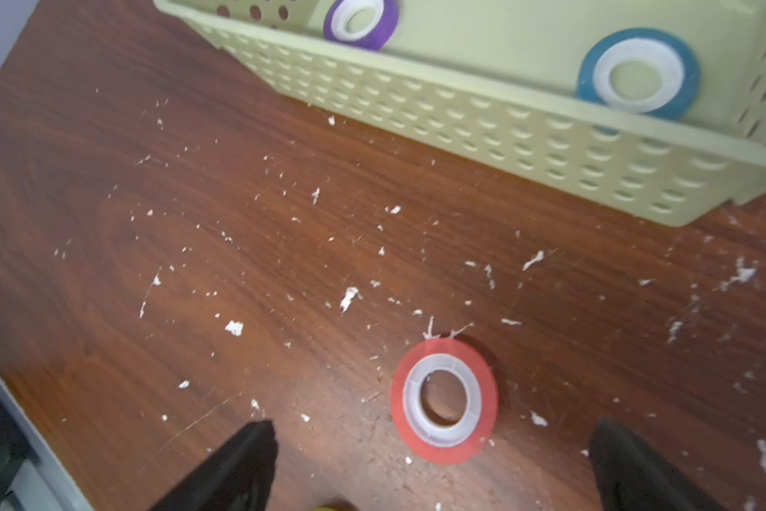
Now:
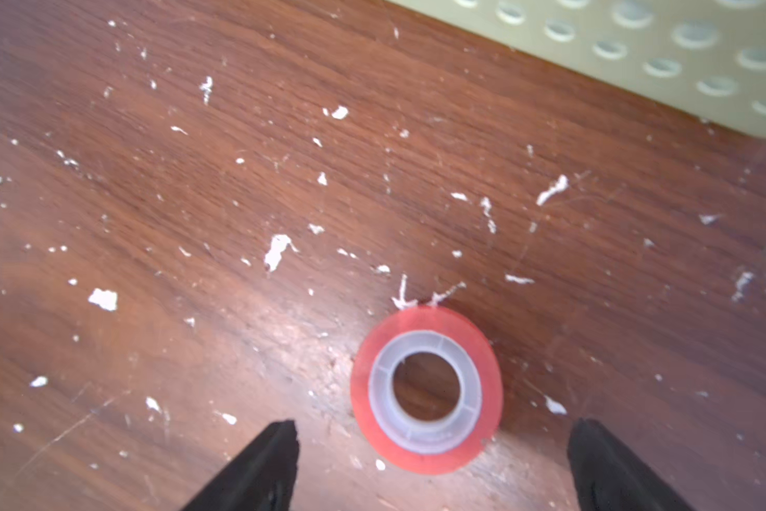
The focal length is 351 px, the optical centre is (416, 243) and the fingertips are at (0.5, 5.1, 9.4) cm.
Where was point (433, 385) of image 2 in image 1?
[449, 398]
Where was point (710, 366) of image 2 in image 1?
[656, 393]
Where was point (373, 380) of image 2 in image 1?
[405, 390]
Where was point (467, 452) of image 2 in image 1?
[470, 448]
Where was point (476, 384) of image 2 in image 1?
[477, 396]
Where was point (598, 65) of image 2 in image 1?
[552, 183]
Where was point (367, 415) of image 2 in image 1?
[400, 416]
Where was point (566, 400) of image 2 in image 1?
[547, 415]
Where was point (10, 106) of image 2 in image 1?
[199, 205]
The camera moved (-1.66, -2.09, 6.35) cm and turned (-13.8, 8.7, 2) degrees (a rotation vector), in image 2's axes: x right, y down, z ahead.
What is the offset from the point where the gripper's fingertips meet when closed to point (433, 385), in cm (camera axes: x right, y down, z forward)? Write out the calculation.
In image 1: (449, 398)
Lens distortion: small
Corrected for the turn = (449, 398) rotated by (13.8, -8.7, -2) degrees = (398, 304)
Parallax in y = 304 - 385 = -81 px
Pixels from centre = 304 - 243 = 61 px
Depth = (focal length × move down - pixels from centre × move ahead) / parallax = (351 × (-2.09) - 61 × 6.35) / (-81) = (-733.59 - 387.35) / (-81) = -1120.94 / (-81) = 13.8 cm
Right of the camera ≈ 0.6 cm
Down from the camera ≈ 5.2 cm
From the fingertips = (right, down, depth) - fingertips = (0.6, 5.2, 13.8) - (0.5, 5.1, 9.4) = (0.1, 0.1, 4.4) cm
Would the fingertips close on that exact spot? no
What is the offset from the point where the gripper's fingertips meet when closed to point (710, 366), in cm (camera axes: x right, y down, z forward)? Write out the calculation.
In image 1: (656, 393)
Lens distortion: small
Corrected for the turn = (656, 393) rotated by (13.8, -8.7, -2) degrees = (576, 286)
Parallax in x = 576 - 710 = -134 px
Pixels from centre = 576 - 416 = 160 px
Depth = (focal length × move right - pixels from centre × move ahead) / parallax = (351 × (-1.66) - 160 × 6.35) / (-134) = (-582.66 - 1016) / (-134) = -1598.66 / (-134) = 11.9 cm
Right of the camera ≈ 9.9 cm
Down from the camera ≈ 3.9 cm
From the fingertips = (right, down, depth) - fingertips = (9.9, 3.9, 11.9) - (0.5, 5.1, 9.4) = (9.4, -1.2, 2.5) cm
Would the fingertips close on that exact spot? no
